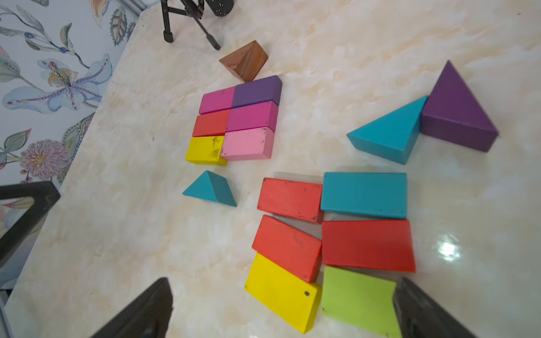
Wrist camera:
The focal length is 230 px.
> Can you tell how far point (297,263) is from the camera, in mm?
I'd estimate 180 millimeters.
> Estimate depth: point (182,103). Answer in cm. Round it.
I'd say 37 centimeters.
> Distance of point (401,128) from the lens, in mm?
Estimated at 150 millimeters.
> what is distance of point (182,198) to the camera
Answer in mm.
I'd say 299 millimeters.
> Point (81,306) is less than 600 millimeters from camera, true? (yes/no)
Yes.
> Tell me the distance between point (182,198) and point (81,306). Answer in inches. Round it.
I get 9 inches.
